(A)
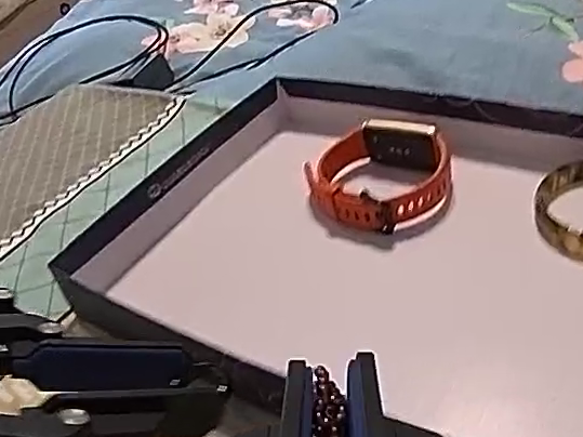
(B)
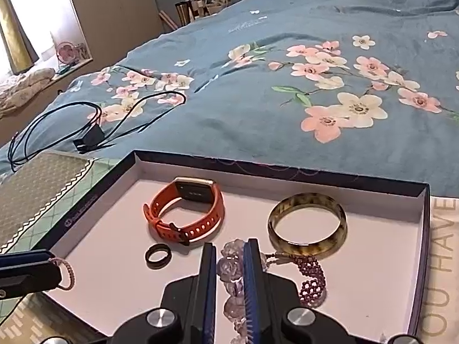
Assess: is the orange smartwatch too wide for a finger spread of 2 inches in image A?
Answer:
Yes
